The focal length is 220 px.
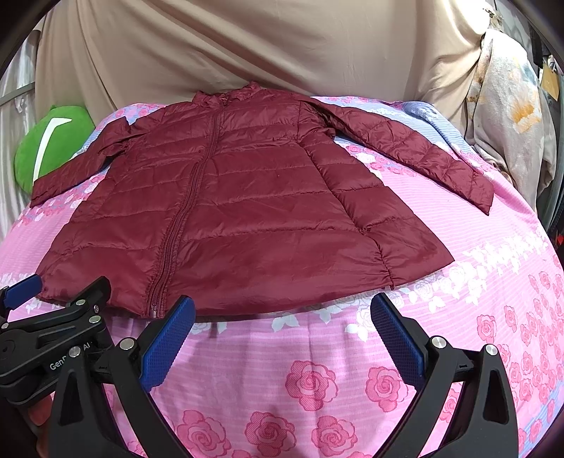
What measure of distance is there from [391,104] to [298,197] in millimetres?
623

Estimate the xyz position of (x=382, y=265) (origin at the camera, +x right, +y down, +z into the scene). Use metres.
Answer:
(0.111, 0.031, 0.221)

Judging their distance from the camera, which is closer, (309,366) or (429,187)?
(309,366)

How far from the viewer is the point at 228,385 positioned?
5.88 inches

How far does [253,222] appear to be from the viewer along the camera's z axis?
25.1cm

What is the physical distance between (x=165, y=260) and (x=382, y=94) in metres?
0.834

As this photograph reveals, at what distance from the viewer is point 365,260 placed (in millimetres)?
224

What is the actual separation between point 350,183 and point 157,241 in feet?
0.970

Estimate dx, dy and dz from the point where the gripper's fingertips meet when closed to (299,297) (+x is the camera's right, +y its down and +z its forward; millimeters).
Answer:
(14, 18, 62)

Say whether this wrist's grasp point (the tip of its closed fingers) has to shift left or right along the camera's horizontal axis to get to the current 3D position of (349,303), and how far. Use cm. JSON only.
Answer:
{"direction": "right", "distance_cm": 6.6}

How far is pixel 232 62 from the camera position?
19.41 inches

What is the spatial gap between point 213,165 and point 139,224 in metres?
0.176

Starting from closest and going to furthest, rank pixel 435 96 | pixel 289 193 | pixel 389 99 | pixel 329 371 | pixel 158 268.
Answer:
1. pixel 329 371
2. pixel 158 268
3. pixel 289 193
4. pixel 435 96
5. pixel 389 99

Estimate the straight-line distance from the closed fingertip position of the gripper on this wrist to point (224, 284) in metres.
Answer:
0.085

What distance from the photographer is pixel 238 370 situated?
16.0 cm

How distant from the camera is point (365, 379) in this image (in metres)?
0.151

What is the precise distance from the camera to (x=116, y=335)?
0.163 m

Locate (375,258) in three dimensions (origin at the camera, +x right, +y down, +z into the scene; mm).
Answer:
(105, 24, 228)

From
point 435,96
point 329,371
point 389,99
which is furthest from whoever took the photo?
point 389,99

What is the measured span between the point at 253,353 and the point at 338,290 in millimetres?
97

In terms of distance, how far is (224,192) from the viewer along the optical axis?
294 millimetres

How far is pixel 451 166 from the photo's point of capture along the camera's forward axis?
421 millimetres

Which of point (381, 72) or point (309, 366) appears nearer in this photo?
point (309, 366)

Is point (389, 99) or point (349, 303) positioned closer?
point (349, 303)

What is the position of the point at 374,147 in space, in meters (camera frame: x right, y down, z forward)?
(0.221, -0.212, 0.458)

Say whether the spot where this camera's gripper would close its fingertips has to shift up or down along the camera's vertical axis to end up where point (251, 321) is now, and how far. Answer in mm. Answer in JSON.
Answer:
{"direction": "down", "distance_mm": 44}

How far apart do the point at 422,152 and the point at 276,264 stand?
502 mm
